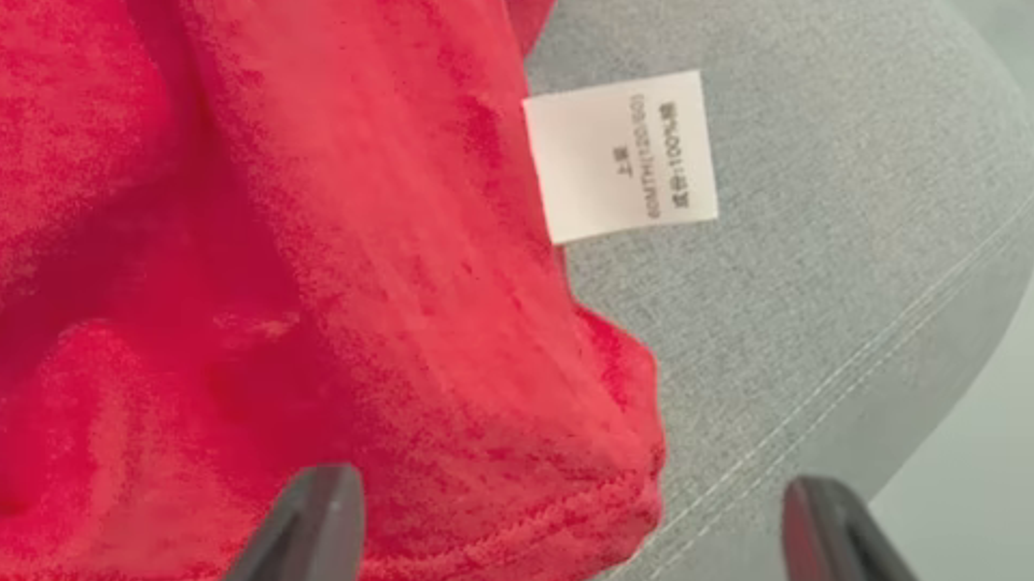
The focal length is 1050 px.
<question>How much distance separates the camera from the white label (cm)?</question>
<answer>approximately 18.1 cm</answer>
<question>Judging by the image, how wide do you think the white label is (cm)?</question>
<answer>approximately 3.0 cm</answer>
